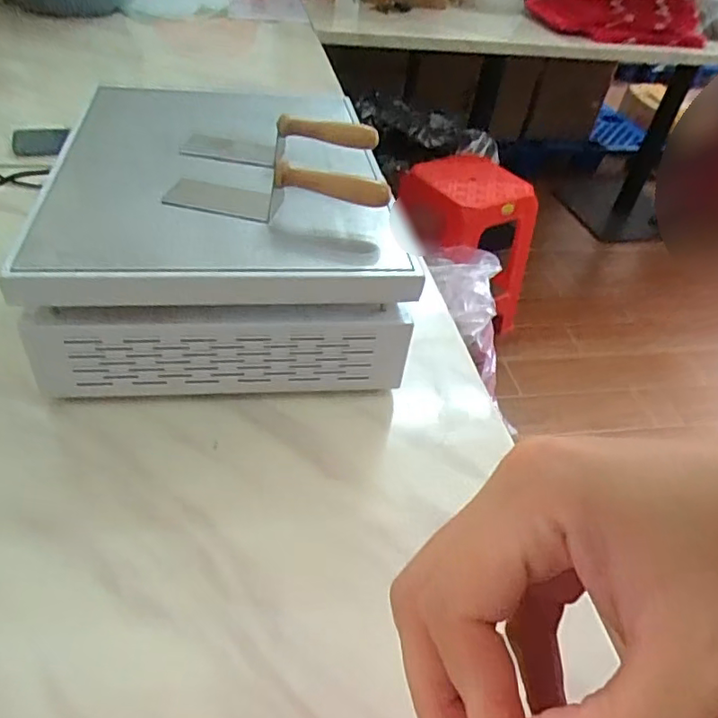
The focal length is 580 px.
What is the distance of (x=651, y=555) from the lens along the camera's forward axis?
12.7 cm

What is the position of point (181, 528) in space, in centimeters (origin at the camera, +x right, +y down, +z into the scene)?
(-13.4, 12.8, 43.4)

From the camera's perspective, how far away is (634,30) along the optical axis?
170.1 centimetres

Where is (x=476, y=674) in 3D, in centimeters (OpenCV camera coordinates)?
(2.7, 7.2, 13.3)

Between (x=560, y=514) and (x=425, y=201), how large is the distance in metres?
1.361

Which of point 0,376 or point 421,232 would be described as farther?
point 421,232

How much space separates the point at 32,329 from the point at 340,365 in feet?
0.819

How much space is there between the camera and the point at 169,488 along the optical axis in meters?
0.457

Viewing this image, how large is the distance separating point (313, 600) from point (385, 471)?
129 millimetres

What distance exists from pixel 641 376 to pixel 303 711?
1.766 m

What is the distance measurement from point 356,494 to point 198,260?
0.223 meters

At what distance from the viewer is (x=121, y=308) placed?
1.452 feet

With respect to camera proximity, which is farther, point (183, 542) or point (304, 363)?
point (304, 363)

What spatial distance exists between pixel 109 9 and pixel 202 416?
1308 mm

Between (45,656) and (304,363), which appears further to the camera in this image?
(304,363)

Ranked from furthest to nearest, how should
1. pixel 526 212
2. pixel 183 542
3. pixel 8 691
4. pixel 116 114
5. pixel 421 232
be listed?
1. pixel 526 212
2. pixel 421 232
3. pixel 116 114
4. pixel 183 542
5. pixel 8 691

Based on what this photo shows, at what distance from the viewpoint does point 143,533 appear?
0.428 metres

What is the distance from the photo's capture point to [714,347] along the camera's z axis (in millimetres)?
1933

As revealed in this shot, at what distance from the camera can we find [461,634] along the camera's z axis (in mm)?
135

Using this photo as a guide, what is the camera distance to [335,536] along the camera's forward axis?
443mm

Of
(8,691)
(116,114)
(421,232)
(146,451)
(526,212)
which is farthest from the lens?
(526,212)

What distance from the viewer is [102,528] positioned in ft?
1.406

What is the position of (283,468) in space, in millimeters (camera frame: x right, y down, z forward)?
(-64, 92, 487)
